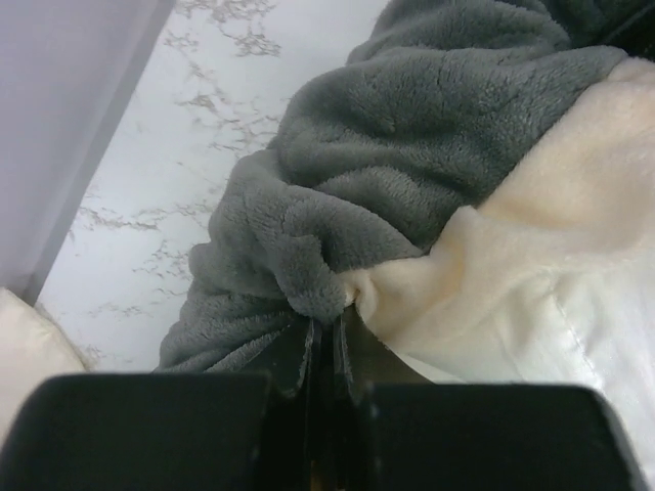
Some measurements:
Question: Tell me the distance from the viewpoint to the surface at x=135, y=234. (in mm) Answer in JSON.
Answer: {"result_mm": 445}

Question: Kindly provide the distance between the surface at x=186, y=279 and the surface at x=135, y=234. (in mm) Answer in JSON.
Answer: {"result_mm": 81}

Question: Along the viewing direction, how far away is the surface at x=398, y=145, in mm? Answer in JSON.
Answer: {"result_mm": 146}

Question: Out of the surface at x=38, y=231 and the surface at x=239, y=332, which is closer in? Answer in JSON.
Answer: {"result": "surface at x=239, y=332"}

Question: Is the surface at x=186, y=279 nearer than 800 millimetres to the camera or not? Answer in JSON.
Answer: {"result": true}

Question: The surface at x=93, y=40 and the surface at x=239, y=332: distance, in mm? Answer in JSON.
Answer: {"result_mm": 418}

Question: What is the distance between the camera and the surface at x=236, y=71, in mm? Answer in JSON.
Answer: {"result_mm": 419}

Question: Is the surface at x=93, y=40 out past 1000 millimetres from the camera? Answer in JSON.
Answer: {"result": false}

